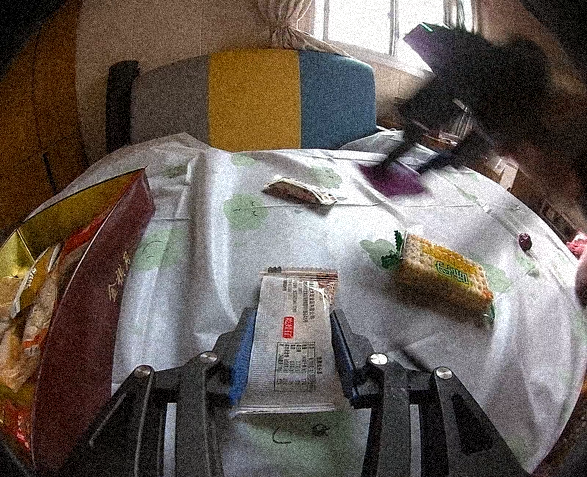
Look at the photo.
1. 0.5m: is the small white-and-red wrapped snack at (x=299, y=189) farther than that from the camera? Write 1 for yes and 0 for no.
0
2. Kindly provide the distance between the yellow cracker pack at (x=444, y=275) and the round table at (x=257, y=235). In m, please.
0.149m
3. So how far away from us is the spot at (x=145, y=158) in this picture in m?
0.386m
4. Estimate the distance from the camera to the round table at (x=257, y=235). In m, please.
0.184m
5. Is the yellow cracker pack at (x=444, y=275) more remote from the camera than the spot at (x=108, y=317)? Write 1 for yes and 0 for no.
1
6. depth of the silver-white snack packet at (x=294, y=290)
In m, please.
0.123m
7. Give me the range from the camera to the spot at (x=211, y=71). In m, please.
0.632m
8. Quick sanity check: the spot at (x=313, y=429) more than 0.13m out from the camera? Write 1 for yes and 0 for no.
0
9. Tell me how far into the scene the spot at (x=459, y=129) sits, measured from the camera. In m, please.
1.073m
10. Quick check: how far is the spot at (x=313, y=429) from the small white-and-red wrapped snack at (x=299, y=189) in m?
0.215m
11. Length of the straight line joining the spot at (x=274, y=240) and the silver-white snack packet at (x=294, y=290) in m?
0.066m
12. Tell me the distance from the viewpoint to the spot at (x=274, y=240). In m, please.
0.180m
